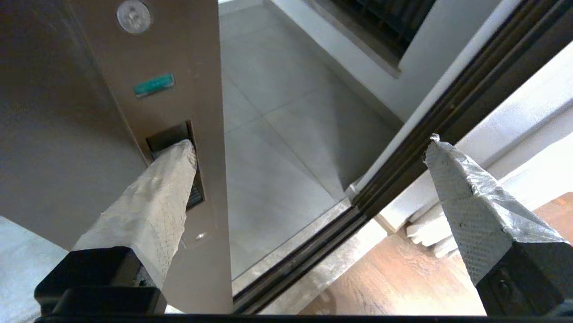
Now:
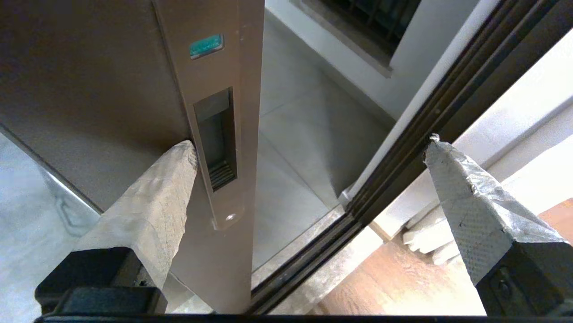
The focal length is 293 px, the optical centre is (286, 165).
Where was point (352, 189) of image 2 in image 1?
[360, 182]
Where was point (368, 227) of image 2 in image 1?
[373, 219]
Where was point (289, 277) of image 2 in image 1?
[298, 263]
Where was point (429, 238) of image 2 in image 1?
[431, 231]
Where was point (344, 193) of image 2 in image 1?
[352, 186]
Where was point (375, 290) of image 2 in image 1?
[379, 279]
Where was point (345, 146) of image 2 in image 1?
[352, 142]
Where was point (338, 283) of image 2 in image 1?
[344, 271]
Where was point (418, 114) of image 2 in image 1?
[433, 108]
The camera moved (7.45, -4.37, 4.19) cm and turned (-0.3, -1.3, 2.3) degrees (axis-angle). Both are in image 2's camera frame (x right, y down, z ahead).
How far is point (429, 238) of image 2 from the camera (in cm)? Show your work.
Match in image 1: (431, 231)
Lens distortion: small
With the camera's turn undone = (431, 231) rotated by (0.3, 1.3, -2.3) degrees = (442, 224)
Parallax in y = 224 - 238 = -14 px
Pixels from centre = 224 - 165 = 59 px
Depth = (focal length · move down - pixels from centre · move ahead) / parallax = (293 · (-4.37) - 59 · 4.19) / (-14) = (-1280.41 - 247.21) / (-14) = -1527.62 / (-14) = 109.1 cm
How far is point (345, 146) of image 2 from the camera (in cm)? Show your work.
Match in image 1: (352, 142)
Lens distortion: small
With the camera's turn undone = (352, 142) rotated by (0.3, 1.3, -2.3) degrees = (358, 138)
Parallax in x = 358 - 345 = 13 px
Pixels from centre = 358 - 286 = 72 px
Depth = (focal length · move right - pixels from centre · move ahead) / parallax = (293 · 7.45 - 72 · 4.19) / 13 = (2182.85 - 301.68) / 13 = 1881.17 / 13 = 144.7 cm
